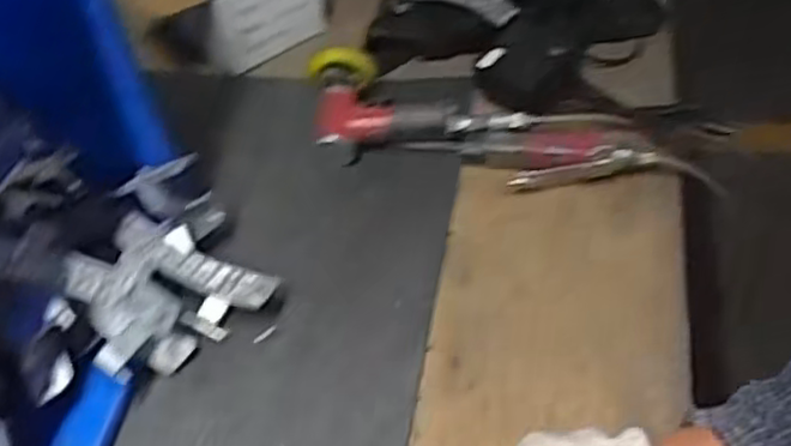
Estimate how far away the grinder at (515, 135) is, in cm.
78.6
